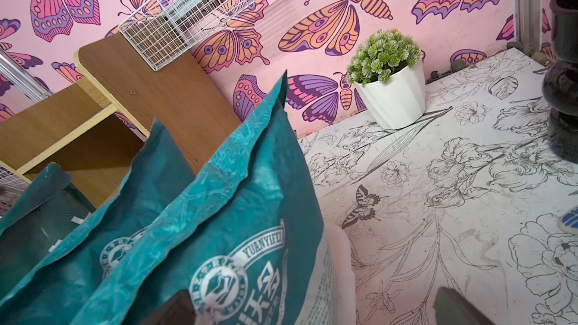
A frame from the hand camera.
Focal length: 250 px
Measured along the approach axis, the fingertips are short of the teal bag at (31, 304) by 0.9 inches.
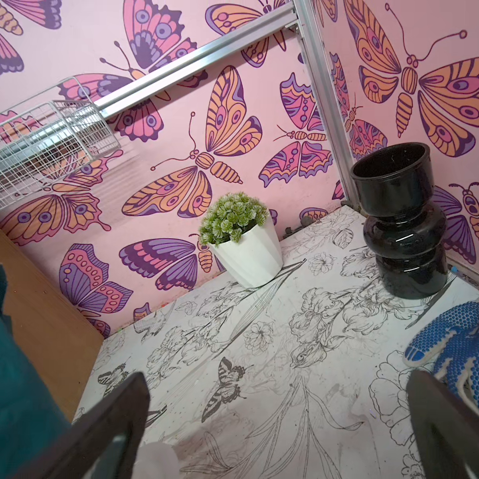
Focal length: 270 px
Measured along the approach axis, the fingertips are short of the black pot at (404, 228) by 9.6 inches.
